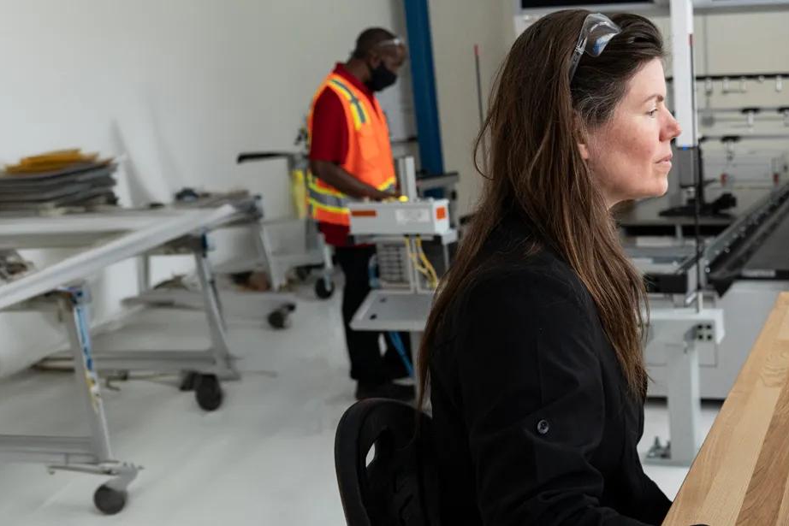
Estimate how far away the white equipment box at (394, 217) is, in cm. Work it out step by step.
Endpoints: (349, 221), (450, 215)
Physical span: about 27.0 cm
Span in pixels = sqrt((450 - 349)^2 + (221 - 215)^2) = 101 px
Focal length: about 1140 px
Distance = focal length * physical span / span in pixels = 1140 * 27.0 / 101 = 304.8 cm
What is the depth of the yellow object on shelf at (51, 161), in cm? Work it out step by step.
Endpoints: (3, 170), (94, 152)
Physical span: about 34.6 cm
Span in pixels = sqrt((94 - 3)^2 + (170 - 152)^2) = 93 px
Distance = focal length * physical span / span in pixels = 1140 * 34.6 / 93 = 424.1 cm
